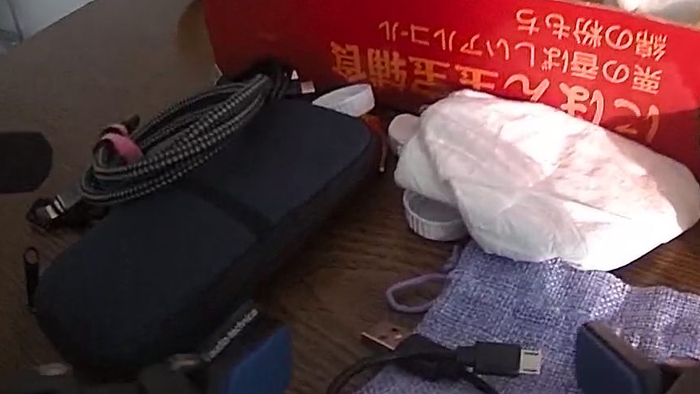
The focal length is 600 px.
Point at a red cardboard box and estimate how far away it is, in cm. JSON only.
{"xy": [516, 68], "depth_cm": 23.9}
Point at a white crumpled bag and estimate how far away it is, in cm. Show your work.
Pixel: (540, 181)
Edge pixels: (402, 145), (688, 228)
Span in pixels = √((688 − 402)² + (228 − 145)²) = 298 px
Actual span ≈ 11.0 cm
Depth = focal length × actual span / span in pixels = 600 × 11.0 / 298 = 22.1 cm
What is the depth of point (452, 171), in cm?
20.6
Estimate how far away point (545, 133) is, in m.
0.23
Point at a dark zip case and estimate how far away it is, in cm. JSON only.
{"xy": [201, 221], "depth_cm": 18.6}
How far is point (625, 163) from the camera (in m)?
0.22
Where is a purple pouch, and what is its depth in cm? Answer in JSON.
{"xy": [516, 334], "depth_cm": 17.6}
